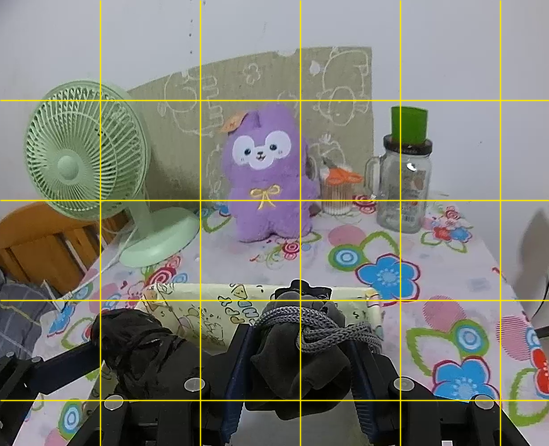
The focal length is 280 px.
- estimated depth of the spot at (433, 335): 23.3 cm.
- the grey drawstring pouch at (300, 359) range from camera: 9.2 cm.
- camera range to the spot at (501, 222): 48.7 cm.
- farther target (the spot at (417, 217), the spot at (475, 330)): The spot at (417, 217).
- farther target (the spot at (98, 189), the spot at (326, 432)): The spot at (98, 189).
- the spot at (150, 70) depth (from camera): 42.5 cm.
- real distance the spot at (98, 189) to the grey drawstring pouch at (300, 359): 34.8 cm.
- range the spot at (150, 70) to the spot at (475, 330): 64.2 cm.
